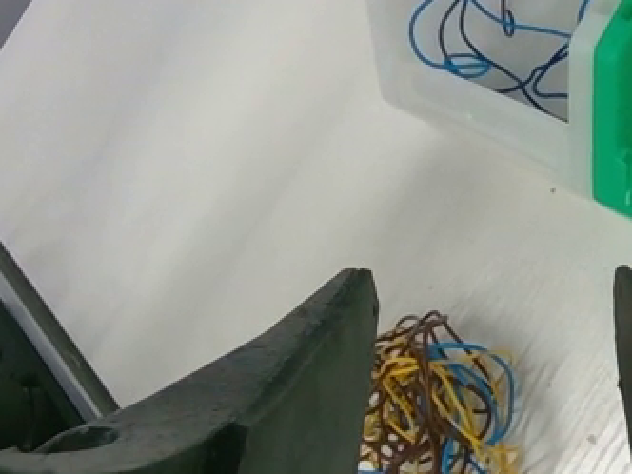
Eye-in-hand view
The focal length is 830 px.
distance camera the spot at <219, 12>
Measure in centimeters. 52.7
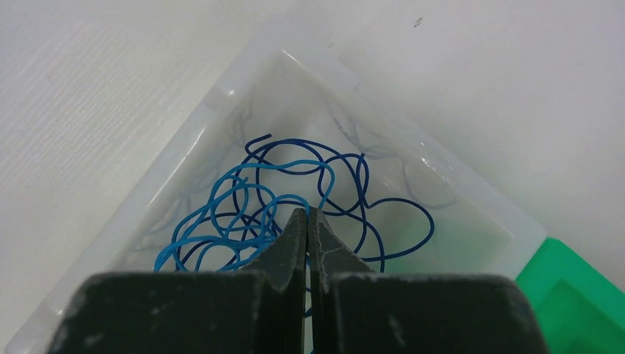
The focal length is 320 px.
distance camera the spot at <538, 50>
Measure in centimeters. 18.7
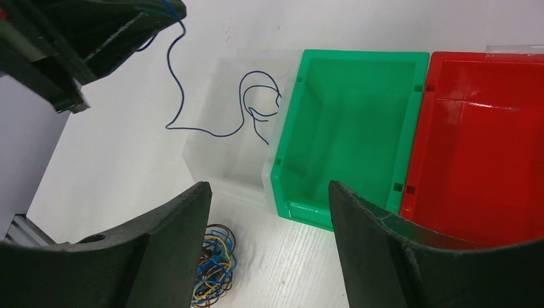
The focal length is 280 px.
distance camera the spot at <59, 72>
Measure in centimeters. 14.8
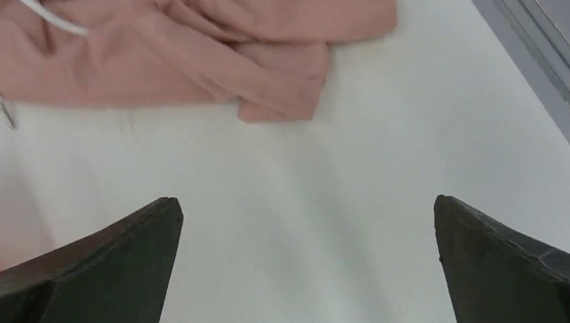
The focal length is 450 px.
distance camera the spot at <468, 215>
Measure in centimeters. 11.8
